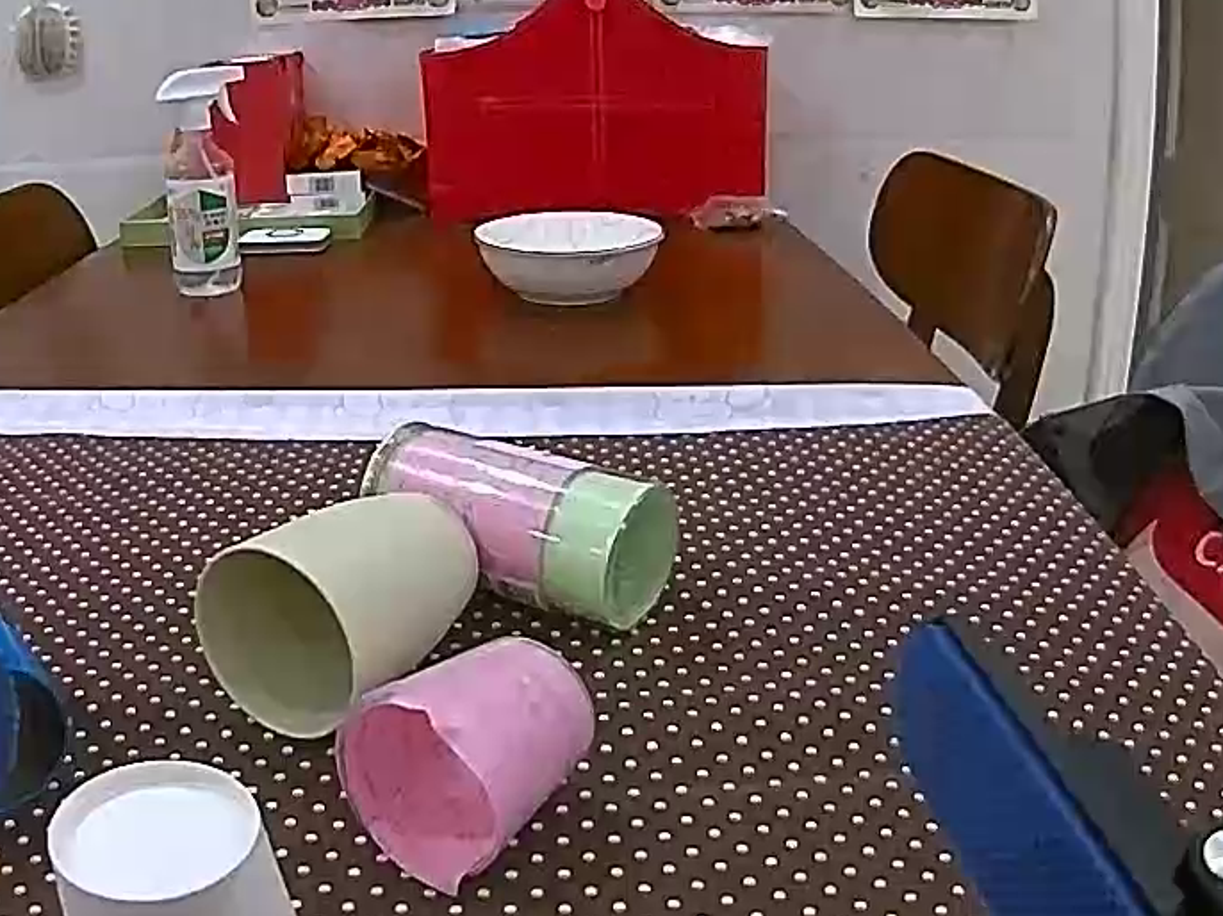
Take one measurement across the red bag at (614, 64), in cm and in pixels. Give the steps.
Actual size ≈ 41.3 cm
Edge pixels: (419, 67), (767, 63)
Size in pixels = √((767 - 419)² + (67 - 63)²) = 348 px
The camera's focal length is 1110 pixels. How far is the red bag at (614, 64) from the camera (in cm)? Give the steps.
Distance from the camera = focal length · actual size / size in pixels = 1110 · 41.3 / 348 = 131.7 cm
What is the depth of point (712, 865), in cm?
32.5
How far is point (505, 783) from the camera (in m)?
0.317
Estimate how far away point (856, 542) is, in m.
0.524
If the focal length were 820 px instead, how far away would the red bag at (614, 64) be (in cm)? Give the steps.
Distance from the camera = focal length · actual size / size in pixels = 820 · 41.3 / 348 = 97.3 cm
